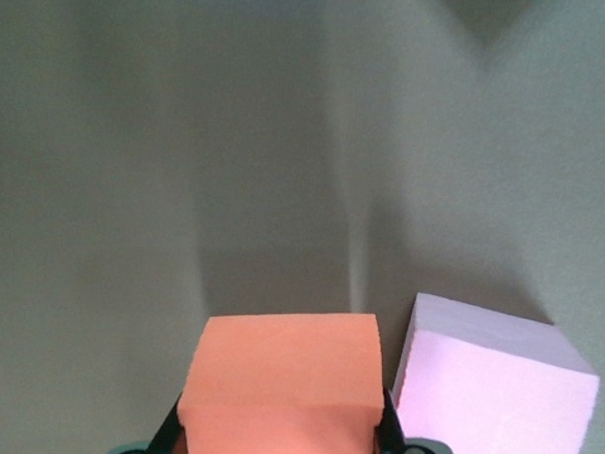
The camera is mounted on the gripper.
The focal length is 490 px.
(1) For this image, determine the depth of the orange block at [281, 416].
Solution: 0.128 meters.
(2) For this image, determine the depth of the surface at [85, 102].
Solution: 0.253 meters.
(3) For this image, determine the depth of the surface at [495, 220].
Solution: 0.214 meters.
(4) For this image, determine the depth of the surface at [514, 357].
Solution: 0.159 meters.
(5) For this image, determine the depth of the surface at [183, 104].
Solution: 0.241 meters.
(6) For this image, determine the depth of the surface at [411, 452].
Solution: 0.113 meters.
